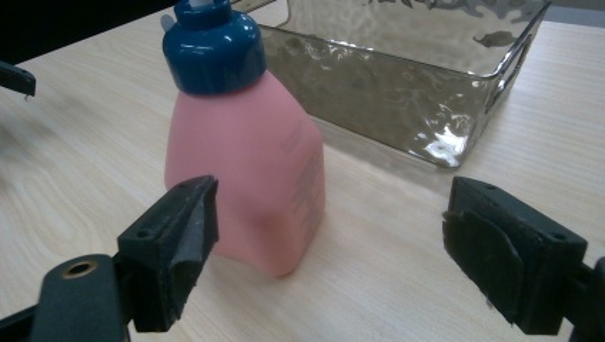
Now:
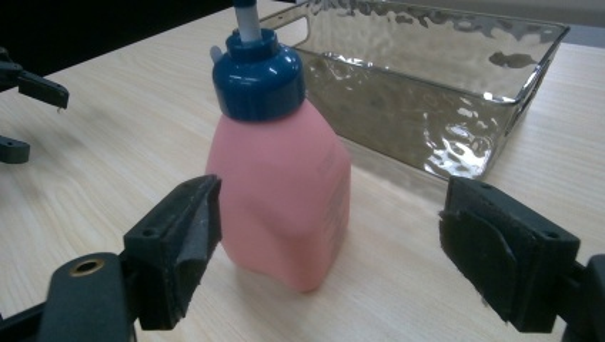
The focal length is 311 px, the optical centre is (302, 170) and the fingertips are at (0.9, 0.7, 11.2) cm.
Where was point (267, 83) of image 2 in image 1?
[222, 52]
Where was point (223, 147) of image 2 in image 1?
[181, 125]
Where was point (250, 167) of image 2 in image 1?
[210, 144]
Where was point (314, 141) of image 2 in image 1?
[278, 116]
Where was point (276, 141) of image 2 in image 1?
[235, 116]
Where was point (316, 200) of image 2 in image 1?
[282, 179]
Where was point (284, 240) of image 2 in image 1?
[251, 222]
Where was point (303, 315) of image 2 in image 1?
[277, 300]
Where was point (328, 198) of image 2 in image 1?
[296, 178]
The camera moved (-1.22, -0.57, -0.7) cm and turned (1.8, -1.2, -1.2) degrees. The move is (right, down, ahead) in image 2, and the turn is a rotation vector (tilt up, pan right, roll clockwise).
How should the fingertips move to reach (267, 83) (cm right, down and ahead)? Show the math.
Match in image 1: (222, 52)
Lens distortion: small
Corrected for the turn = (222, 52) rotated by (-1.8, 1.2, 1.2) degrees = (232, 62)
Parallax in x = 232 - 267 = -35 px
Pixels from centre = 232 - 302 = -70 px
Depth = (focal length × move right - pixels from centre × move ahead) / parallax = (311 × (-1.22) - (-70) × (-0.7)) / (-35) = (-379.42 - 49) / (-35) = -428.42 / (-35) = 12.2 cm
Right of the camera = (x - centre x) × depth / focal length = (267 - 302) × 12.2 / 311 = -1.4 cm
Down from the camera = (y - centre y) × depth / focal length = (83 - 170) × 12.2 / 311 = -3.4 cm
From the fingertips = (right, down, depth) - fingertips = (-1.4, -3.4, 12.2) - (0.9, 0.7, 11.2) = (-2.3, -4.1, 1.0) cm
Between the fingers? no
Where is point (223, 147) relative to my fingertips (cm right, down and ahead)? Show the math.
Match in image 1: (181, 125)
Lens distortion: small
Corrected for the turn = (181, 125) rotated by (-1.8, 1.2, 1.2) degrees = (190, 133)
Parallax in x = 190 - 223 = -33 px
Pixels from centre = 190 - 302 = -112 px
Depth = (focal length × move right - pixels from centre × move ahead) / parallax = (311 × (-1.22) - (-112) × (-0.7)) / (-33) = (-379.42 - 78.4) / (-33) = -457.82 / (-33) = 13.9 cm
Right of the camera = (x - centre x) × depth / focal length = (223 - 302) × 13.9 / 311 = -3.5 cm
Down from the camera = (y - centre y) × depth / focal length = (147 - 170) × 13.9 / 311 = -1.0 cm
From the fingertips = (right, down, depth) - fingertips = (-3.5, -1.0, 13.9) - (0.9, 0.7, 11.2) = (-4.4, -1.7, 2.7) cm
Between the fingers? no
